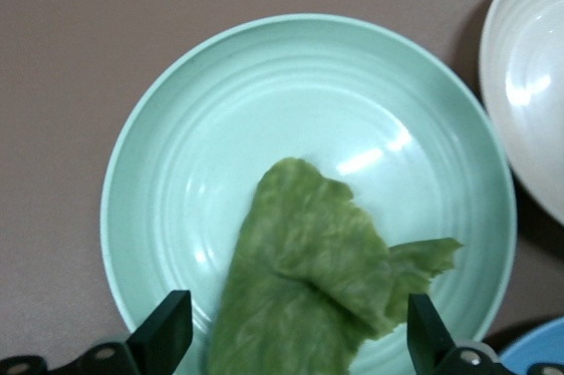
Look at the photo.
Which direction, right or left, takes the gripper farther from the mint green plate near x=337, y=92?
Left.
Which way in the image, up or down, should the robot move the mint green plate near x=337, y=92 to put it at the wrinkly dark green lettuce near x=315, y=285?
Down.
